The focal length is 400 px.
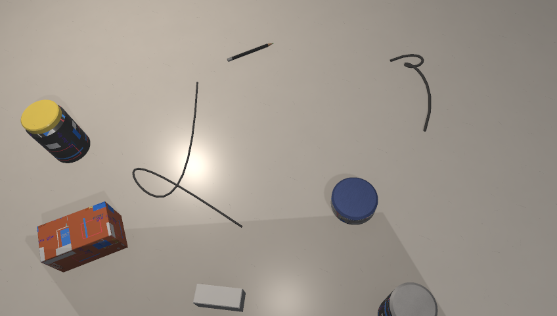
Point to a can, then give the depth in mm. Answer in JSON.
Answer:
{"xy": [354, 201], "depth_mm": 739}

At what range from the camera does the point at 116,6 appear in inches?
42.84

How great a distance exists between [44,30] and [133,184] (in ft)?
1.813

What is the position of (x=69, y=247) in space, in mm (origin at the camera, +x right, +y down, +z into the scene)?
(-357, 153, 690)

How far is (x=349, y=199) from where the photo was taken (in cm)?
74.2

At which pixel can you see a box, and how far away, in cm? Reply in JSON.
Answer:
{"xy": [81, 237], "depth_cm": 69.8}

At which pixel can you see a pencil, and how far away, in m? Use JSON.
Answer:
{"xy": [249, 52], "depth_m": 0.969}

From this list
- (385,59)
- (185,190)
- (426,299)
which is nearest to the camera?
(426,299)

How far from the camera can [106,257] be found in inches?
29.72

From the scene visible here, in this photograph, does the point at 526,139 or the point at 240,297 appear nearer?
the point at 240,297

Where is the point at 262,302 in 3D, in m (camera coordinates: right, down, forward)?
(-0.028, 0.249, 0.698)

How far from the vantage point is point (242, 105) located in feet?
2.965

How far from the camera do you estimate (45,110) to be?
76.7cm

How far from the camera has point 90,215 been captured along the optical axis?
28.21 inches

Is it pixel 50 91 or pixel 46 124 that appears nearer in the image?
pixel 46 124

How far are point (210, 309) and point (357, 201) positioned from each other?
1.051ft

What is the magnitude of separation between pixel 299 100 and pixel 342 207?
0.282 meters

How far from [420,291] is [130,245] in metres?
0.517

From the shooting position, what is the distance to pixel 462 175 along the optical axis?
78.7 cm

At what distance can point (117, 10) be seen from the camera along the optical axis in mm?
1080
